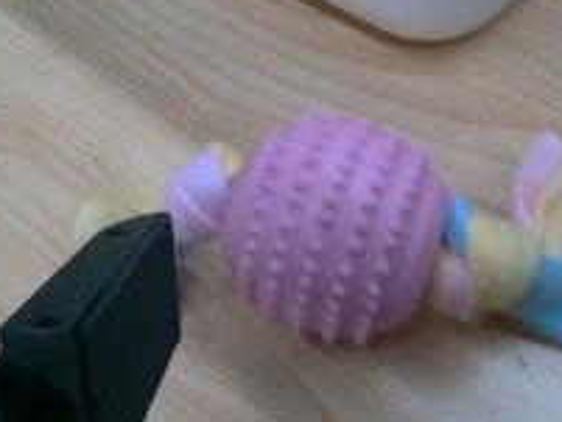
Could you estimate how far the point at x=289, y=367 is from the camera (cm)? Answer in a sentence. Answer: The point at x=289, y=367 sits about 16.5 centimetres away.
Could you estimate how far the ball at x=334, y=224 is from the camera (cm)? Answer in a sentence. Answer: The ball at x=334, y=224 sits about 12.6 centimetres away.
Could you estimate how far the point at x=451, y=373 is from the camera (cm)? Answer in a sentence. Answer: The point at x=451, y=373 sits about 16.0 centimetres away.
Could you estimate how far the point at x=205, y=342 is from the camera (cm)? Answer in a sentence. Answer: The point at x=205, y=342 sits about 17.1 centimetres away.
